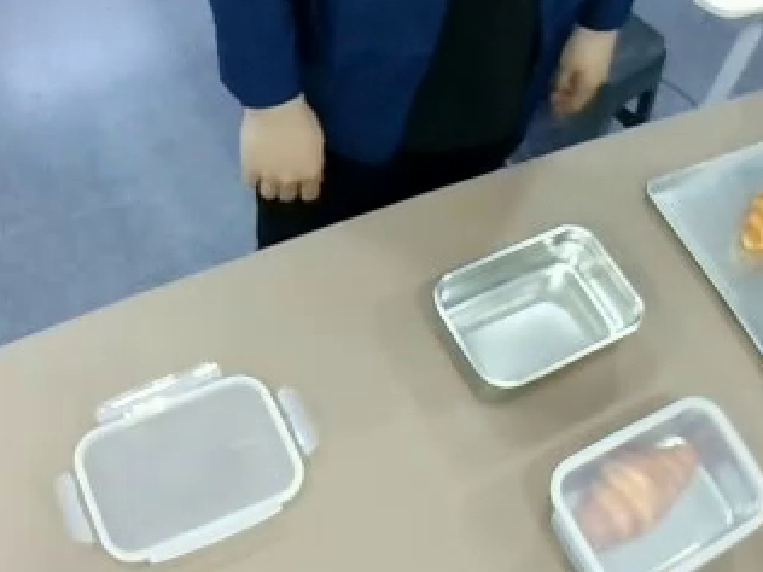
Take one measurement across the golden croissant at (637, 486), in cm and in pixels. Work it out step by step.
Physical size ≈ 7.2 cm
Edge pixels: (626, 452), (651, 525)
Size in the image = √((651 − 626)² + (525 − 452)²) = 77 px
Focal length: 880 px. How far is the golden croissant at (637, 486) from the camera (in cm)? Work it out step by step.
Depth = focal length × physical size / size in the image = 880 × 7.2 / 77 = 82.3 cm
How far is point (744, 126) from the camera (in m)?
1.009
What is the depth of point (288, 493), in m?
0.745
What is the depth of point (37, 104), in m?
2.066
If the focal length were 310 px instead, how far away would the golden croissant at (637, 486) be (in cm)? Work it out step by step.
Depth = focal length × physical size / size in the image = 310 × 7.2 / 77 = 29.0 cm
